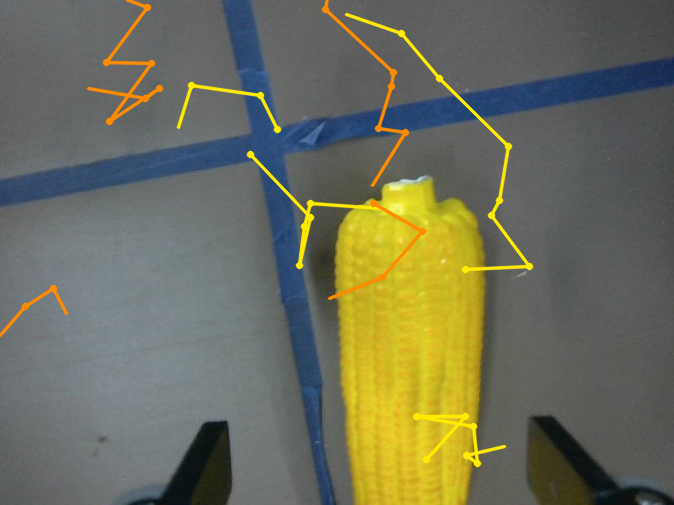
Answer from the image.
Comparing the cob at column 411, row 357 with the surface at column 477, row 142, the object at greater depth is the surface at column 477, row 142.
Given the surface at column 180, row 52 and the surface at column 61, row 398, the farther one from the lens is the surface at column 61, row 398.
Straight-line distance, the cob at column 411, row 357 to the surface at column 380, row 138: 8.2cm.
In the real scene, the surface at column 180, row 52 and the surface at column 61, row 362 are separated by 13.3cm, point to point.
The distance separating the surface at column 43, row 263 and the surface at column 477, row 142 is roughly 17.4cm.
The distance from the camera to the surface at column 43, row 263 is 19.0cm.
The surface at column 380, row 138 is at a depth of 18.4cm.
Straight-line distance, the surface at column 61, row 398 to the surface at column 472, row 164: 19.3cm.
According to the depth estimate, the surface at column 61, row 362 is 20.0cm from the camera.
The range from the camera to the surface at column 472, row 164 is 18.8cm.
